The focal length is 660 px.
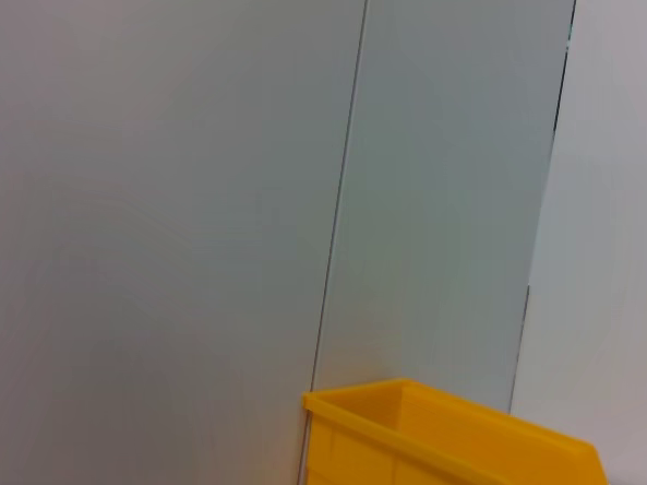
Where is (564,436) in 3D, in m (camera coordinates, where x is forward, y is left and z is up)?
(0.530, -0.191, -0.154)

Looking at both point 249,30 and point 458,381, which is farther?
point 458,381

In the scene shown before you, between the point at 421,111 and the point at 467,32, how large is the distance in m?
0.107

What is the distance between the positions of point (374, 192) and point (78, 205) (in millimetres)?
272

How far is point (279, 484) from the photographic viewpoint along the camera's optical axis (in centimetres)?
52.7

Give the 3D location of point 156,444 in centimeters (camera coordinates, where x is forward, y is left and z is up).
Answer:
(43.0, 10.7, -13.0)

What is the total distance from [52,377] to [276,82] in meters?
0.240

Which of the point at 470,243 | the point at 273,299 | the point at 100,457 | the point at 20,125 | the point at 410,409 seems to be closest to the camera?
the point at 20,125

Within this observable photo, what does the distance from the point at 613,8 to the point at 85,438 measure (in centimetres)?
75.1

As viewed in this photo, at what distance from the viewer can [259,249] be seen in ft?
1.554

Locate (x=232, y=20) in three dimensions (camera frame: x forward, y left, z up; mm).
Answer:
(429, 58, 142)

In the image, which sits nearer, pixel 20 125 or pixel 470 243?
pixel 20 125

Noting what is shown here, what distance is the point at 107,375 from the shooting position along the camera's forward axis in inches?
15.57

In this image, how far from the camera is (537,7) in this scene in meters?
0.756

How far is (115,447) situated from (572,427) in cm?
60.2

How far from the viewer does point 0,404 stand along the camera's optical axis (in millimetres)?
351

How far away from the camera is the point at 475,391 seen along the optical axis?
30.42 inches

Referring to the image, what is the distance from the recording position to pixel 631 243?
0.782 meters

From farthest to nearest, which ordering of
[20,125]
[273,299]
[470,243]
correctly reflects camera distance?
[470,243]
[273,299]
[20,125]

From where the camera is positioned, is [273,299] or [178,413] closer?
[178,413]

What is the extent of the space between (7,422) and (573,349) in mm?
662

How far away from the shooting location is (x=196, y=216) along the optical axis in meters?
0.428

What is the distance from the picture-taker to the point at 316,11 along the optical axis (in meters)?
0.488
